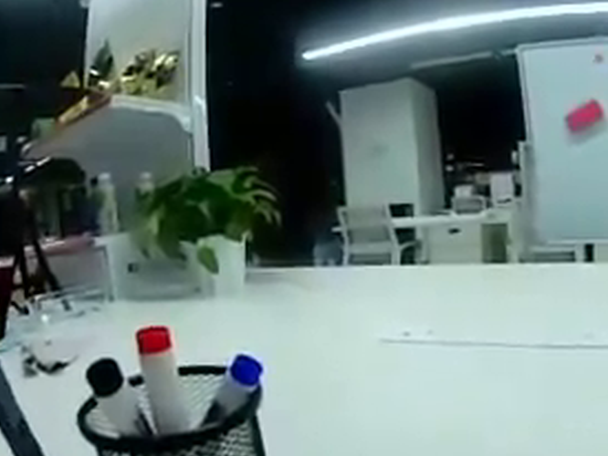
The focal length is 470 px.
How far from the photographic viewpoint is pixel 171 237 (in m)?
1.088

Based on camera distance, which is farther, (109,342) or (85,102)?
(85,102)

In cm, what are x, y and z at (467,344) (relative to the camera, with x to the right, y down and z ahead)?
(18.9, 13.5, 50.6)

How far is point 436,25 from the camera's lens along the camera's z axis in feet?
12.678

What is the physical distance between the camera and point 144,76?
1.314 m

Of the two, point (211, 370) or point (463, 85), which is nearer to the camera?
point (211, 370)

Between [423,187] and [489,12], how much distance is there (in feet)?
8.656

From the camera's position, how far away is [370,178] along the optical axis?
19.667 feet

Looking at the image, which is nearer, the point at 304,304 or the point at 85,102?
the point at 304,304

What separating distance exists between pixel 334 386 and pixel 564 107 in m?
1.095

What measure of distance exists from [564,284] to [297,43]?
13.700 ft

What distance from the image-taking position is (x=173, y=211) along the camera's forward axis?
107.6 cm

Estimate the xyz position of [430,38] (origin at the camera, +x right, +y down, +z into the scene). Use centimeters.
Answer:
(134.5, -218.1, 484.7)

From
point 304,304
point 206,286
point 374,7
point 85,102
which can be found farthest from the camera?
point 374,7

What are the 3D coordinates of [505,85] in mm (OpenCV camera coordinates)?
(2525, -1917, 5440)

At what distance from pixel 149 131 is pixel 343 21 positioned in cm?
309.6

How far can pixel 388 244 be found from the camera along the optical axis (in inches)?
136.96

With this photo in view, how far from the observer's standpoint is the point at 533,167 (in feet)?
3.930

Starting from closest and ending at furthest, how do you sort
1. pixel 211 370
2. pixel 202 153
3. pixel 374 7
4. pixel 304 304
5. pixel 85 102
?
pixel 211 370
pixel 304 304
pixel 85 102
pixel 202 153
pixel 374 7

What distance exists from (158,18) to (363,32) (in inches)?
125.19

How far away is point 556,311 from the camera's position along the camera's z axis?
58.7cm

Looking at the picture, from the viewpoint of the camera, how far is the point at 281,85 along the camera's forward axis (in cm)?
548.9

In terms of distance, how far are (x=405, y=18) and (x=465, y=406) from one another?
4.205 meters
